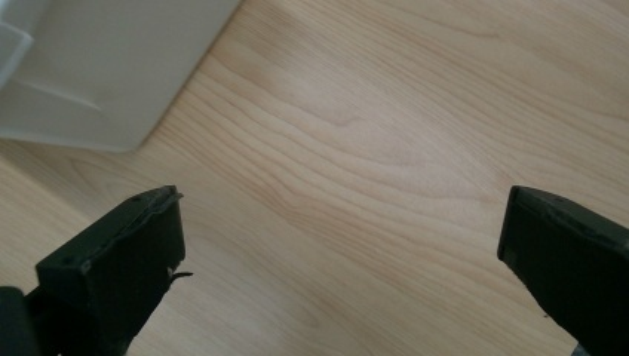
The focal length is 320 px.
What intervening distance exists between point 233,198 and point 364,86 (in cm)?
11.5

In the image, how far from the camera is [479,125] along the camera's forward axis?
21.6 cm

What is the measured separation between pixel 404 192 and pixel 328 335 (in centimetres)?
10.7

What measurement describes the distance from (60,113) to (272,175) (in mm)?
116

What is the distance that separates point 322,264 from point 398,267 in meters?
0.050

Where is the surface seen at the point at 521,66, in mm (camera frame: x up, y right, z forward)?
(76, 141, 217)

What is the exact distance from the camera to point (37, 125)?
13.0 cm

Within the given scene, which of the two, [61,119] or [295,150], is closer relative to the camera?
[61,119]

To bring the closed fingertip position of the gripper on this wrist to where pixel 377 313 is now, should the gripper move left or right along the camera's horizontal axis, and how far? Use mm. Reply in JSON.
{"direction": "right", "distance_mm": 33}

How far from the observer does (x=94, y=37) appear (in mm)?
130

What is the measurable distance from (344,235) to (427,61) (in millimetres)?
130

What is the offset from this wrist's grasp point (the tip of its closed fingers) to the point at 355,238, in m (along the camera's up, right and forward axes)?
(-0.034, 0.019, 0.102)

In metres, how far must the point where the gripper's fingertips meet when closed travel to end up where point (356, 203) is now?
0.105

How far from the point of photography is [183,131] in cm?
21.8

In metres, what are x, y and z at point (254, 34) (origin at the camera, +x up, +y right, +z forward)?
(0.098, -0.041, 0.220)

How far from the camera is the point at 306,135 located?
0.217 m

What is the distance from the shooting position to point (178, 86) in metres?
0.213

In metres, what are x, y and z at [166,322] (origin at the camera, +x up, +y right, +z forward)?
(-0.097, -0.098, 0.214)

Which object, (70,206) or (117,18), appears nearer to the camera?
(117,18)

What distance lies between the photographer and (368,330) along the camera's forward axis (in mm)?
212

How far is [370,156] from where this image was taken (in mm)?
216

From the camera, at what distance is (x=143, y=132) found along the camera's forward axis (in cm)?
20.9

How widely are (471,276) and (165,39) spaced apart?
0.769 feet

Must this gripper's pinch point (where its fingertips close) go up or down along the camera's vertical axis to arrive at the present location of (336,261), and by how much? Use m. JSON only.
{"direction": "down", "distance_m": 0.049}

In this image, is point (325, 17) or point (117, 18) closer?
point (117, 18)
